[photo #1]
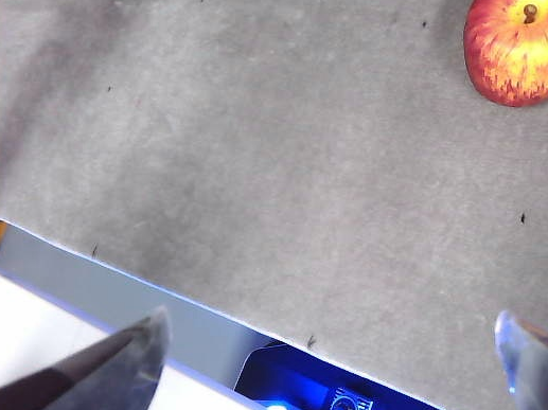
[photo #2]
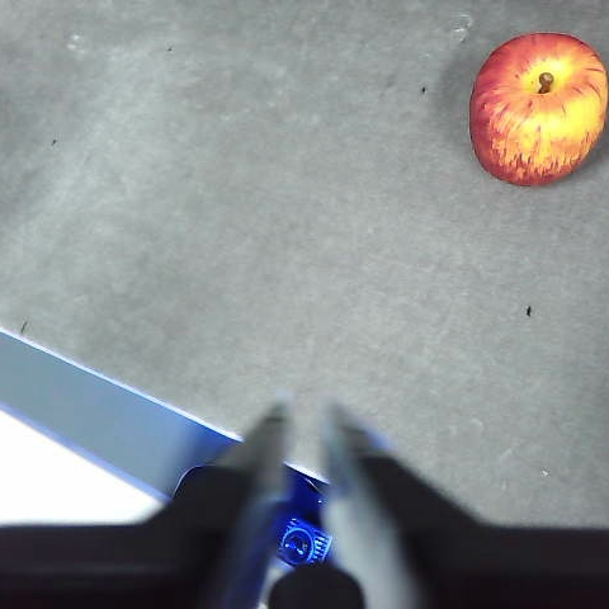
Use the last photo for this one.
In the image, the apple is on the right.
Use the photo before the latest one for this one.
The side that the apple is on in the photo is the right.
